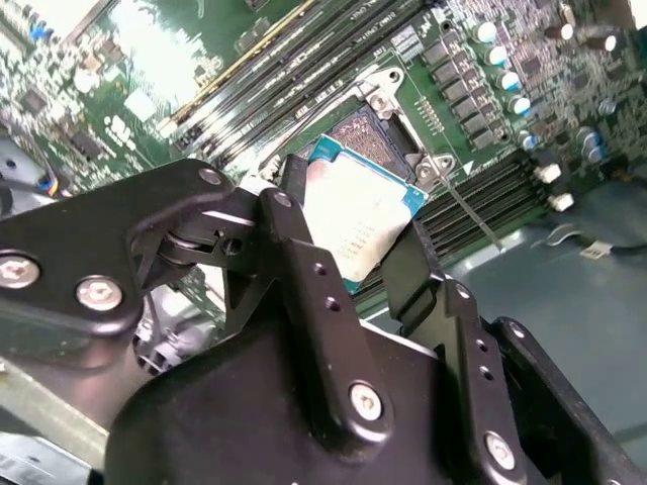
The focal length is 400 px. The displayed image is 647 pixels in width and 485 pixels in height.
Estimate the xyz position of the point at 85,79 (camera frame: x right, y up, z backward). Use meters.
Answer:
(-0.122, 0.083, -0.205)

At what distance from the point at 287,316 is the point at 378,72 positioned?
0.16 metres

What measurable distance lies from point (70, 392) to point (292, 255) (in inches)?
1.88

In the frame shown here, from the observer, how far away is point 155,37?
195 millimetres

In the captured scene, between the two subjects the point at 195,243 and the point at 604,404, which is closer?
the point at 195,243

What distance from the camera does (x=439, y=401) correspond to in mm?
83

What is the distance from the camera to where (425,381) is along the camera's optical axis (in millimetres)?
86

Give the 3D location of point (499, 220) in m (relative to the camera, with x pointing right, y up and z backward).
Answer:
(0.106, 0.011, -0.238)

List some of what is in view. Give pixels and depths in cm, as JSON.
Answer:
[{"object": "cpu", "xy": [362, 214], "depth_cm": 15.1}]

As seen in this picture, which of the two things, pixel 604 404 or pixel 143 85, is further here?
pixel 143 85

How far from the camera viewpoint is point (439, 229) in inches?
9.55

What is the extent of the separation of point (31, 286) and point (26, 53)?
0.667 ft

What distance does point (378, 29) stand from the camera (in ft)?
0.63

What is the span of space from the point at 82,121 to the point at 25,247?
0.611ft

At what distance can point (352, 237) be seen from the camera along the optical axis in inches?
6.14

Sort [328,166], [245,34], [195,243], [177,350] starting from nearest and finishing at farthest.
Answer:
1. [195,243]
2. [328,166]
3. [245,34]
4. [177,350]

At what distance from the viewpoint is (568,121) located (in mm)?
211

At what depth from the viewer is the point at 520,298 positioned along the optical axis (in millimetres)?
209
